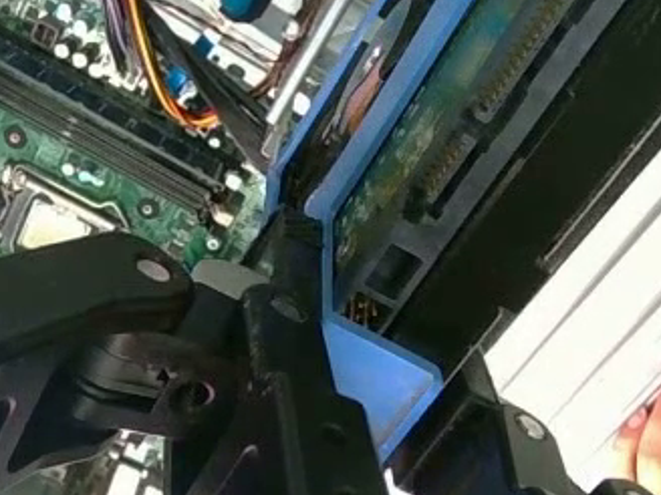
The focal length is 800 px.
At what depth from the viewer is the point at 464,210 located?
122 millimetres

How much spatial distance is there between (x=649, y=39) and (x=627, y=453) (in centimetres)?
44.3

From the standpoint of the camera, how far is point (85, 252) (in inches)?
4.22

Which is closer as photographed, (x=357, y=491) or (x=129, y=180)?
(x=357, y=491)

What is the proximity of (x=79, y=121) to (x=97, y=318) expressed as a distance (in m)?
0.324

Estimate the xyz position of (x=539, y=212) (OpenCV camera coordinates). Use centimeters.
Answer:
(3.0, -0.5, 11.8)

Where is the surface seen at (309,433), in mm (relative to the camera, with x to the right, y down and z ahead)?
(-2, 21, 88)

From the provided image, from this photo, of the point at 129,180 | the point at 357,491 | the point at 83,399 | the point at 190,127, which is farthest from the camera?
the point at 129,180

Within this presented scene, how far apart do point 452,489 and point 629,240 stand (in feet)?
1.189

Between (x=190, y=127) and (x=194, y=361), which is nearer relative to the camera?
(x=194, y=361)

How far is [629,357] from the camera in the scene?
19.06 inches

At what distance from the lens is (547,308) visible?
1.546 feet

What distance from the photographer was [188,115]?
373mm

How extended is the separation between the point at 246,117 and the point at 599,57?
0.243 meters

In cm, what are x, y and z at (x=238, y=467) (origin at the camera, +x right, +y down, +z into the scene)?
(-1.1, 2.6, 9.2)

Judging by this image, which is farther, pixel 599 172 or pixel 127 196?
pixel 127 196

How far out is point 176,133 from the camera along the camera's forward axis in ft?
1.318

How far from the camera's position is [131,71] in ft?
1.213

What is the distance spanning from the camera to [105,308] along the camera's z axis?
0.100 m

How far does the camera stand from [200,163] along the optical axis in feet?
1.326

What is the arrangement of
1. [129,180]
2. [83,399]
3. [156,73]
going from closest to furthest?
[83,399]
[156,73]
[129,180]

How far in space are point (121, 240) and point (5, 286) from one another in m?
0.024

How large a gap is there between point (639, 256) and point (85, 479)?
1.145 feet
